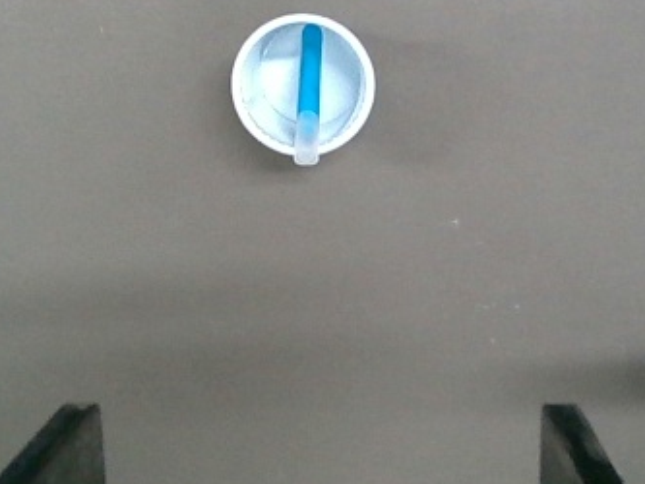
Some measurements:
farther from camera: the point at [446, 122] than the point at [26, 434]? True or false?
false
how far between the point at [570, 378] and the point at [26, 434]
18.1 inches
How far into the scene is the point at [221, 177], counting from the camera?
23.3 inches
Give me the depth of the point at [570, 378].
24.4 inches
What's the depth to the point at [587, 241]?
23.1 inches
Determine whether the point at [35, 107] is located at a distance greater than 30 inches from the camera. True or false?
false
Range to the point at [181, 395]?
25.4 inches
